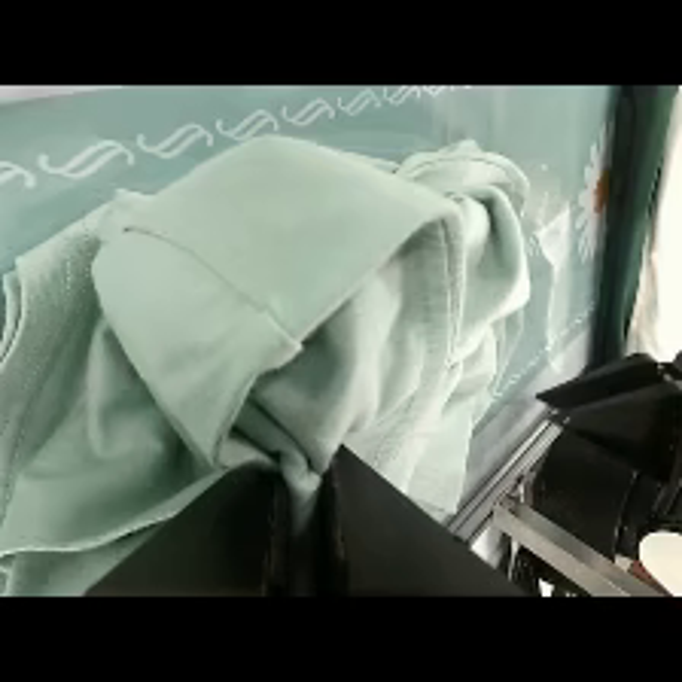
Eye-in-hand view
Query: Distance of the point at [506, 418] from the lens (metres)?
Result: approx. 0.565 metres
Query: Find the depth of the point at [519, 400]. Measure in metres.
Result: approx. 0.579 metres
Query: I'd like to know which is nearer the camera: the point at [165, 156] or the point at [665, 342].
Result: the point at [165, 156]
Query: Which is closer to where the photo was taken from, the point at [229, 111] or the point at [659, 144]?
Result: the point at [229, 111]
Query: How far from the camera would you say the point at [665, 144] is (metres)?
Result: approx. 0.600 metres
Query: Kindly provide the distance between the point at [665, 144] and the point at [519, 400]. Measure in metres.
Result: approx. 0.244 metres
